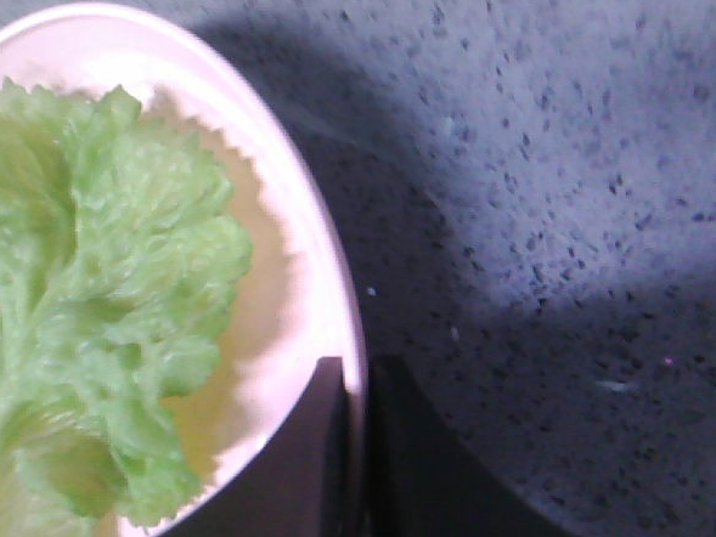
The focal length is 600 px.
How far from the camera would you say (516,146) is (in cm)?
14.3

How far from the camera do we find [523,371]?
5.44 inches

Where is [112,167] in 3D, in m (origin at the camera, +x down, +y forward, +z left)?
(-0.027, 0.160, 0.065)

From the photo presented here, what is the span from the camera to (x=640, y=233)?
13.0 cm

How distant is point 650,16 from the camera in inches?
5.21

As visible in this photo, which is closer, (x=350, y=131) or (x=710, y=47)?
(x=710, y=47)

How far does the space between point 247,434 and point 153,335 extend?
0.03 m

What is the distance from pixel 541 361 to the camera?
0.14m

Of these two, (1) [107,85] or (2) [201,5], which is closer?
(1) [107,85]

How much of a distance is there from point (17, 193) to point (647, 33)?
163 mm

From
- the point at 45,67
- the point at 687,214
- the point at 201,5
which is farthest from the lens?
the point at 201,5

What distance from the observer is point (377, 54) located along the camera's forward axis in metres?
0.16

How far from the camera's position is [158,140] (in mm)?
155

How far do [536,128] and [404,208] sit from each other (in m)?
0.04

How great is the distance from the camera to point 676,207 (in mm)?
127

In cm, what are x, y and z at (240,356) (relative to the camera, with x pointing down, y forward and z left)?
(2.2, 15.3, 3.0)

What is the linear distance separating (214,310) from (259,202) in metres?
0.03

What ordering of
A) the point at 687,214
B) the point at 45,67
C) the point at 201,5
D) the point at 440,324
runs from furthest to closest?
1. the point at 201,5
2. the point at 45,67
3. the point at 440,324
4. the point at 687,214

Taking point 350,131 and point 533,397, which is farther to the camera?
point 350,131

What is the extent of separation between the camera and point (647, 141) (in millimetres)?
131

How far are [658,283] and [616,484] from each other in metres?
0.04

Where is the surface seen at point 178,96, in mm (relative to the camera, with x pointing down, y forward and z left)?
(-45, 156, 47)

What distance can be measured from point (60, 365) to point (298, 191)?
0.08 metres
